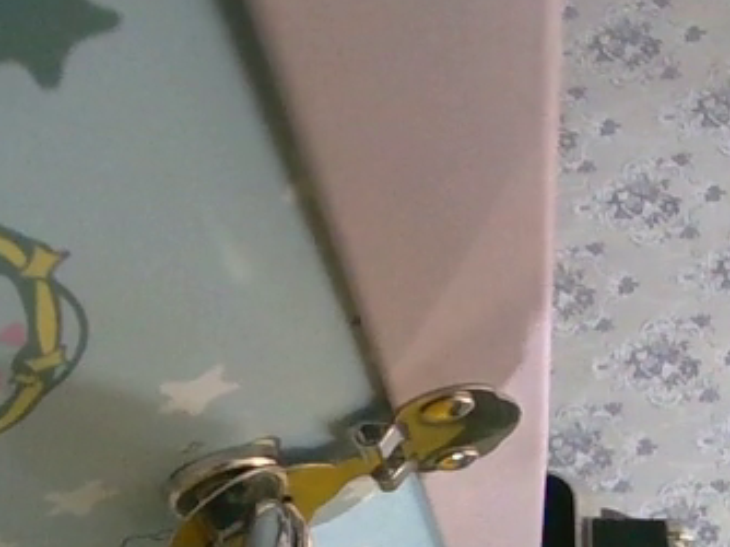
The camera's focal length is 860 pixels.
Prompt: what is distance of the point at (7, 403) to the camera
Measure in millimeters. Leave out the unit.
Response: 61

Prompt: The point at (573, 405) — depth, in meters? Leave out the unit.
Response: 0.636

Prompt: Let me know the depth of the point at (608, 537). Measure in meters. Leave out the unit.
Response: 0.196

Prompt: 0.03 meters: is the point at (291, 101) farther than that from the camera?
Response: yes

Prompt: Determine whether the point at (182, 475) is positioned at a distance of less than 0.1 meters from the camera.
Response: yes

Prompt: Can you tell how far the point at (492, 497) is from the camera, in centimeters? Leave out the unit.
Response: 11.7

